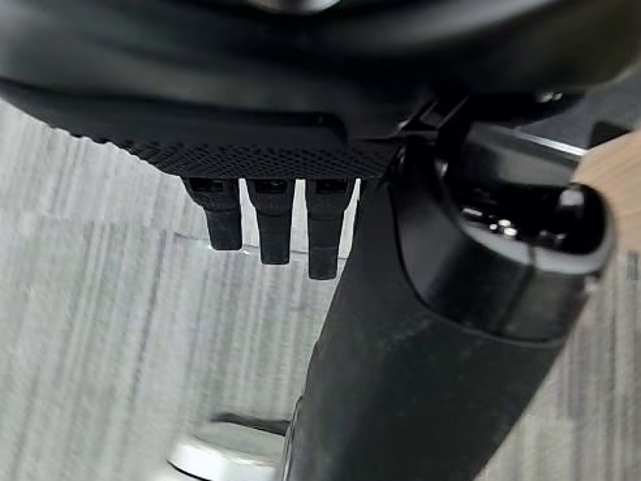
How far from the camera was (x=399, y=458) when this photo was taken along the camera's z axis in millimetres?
79

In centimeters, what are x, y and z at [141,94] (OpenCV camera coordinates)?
(-2.5, -2.0, 5.4)

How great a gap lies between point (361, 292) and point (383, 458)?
3.6 cm

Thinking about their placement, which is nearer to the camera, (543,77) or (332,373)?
(543,77)

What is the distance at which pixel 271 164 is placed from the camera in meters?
0.080

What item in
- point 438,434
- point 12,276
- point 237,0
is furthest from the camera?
point 12,276

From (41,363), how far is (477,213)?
530 mm

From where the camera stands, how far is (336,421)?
0.267ft

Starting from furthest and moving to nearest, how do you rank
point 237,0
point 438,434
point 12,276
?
point 12,276
point 438,434
point 237,0

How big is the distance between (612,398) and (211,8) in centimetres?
63.4

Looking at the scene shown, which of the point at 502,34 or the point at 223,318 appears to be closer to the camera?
the point at 502,34

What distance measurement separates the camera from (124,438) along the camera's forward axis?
438 mm

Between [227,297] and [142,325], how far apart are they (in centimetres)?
10.2

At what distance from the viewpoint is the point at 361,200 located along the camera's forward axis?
78 mm

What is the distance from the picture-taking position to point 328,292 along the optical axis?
48.7cm

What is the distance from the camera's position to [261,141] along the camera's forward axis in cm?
6.8

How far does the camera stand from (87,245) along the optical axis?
0.463 metres

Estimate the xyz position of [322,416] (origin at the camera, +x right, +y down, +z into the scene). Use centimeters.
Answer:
(0.0, 3.8, 8.5)

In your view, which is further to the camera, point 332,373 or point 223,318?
point 223,318

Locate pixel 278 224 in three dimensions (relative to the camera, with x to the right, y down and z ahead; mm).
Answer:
(-16, -6, 148)

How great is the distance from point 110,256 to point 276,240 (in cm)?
38.7

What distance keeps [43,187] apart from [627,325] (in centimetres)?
75.2

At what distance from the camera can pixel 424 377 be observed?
68mm
